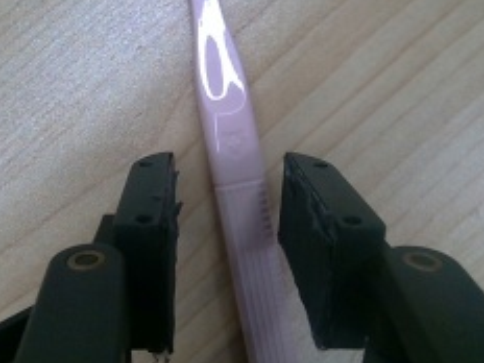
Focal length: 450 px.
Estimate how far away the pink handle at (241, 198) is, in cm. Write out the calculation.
True size ≈ 1.2 cm
Edges: (218, 203), (265, 194)
Size in pixels = √((265 − 218)² + (203 − 194)²) = 48 px
Depth = focal length × true size / size in pixels = 450 × 1.2 / 48 = 11.2 cm
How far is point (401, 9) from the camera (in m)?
0.113
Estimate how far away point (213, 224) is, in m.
0.119
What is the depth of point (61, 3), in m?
0.108
